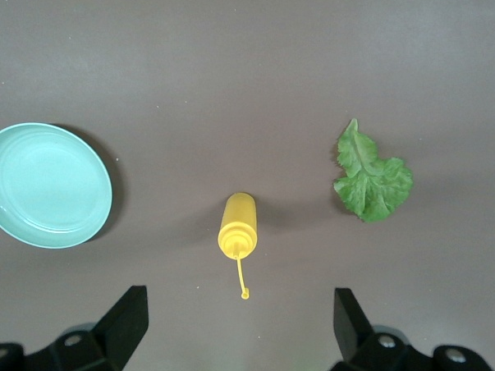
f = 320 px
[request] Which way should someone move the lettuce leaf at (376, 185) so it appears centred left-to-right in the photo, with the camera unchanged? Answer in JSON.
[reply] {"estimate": "left"}
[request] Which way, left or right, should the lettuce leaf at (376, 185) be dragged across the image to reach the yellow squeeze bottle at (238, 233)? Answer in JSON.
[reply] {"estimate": "left"}
